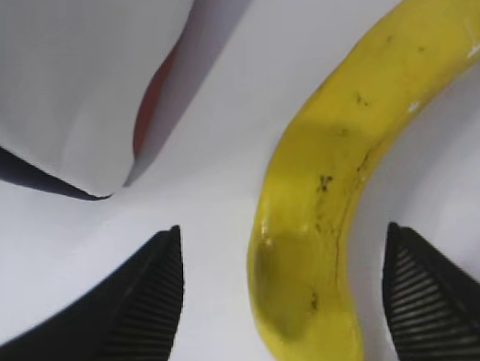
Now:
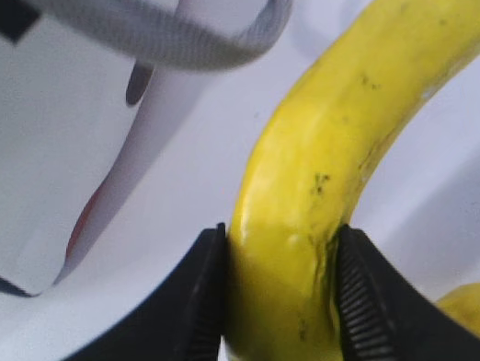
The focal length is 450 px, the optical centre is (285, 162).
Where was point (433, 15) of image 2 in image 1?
moved
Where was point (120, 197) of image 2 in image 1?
[194, 79]
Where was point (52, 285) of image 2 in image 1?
[124, 185]
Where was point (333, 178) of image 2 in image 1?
moved
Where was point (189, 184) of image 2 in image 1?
[280, 59]
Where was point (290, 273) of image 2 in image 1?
moved
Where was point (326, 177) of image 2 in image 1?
moved
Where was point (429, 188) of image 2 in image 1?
out of view
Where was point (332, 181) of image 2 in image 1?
moved
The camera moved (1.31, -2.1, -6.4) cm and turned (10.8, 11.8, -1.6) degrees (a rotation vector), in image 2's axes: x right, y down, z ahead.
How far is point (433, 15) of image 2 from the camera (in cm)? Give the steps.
In image 1: it moved, so can't triangulate
Estimated depth: about 10.8 cm
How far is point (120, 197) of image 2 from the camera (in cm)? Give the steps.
In image 1: (194, 79)
Lens distortion: small
Without the rotation = (194, 79) rotated by (-10.8, -11.8, 1.6) degrees = (96, 159)
Parallax in y = 159 - 197 = -38 px
Pixels from centre = 159 - 162 = -3 px
Depth = (focal length * move down - pixels from centre * move ahead) / parallax = (450 * (-2.1) - (-3) * (-6.4)) / (-38) = (-945 - 19.2) / (-38) = -964.2 / (-38) = 25.4 cm
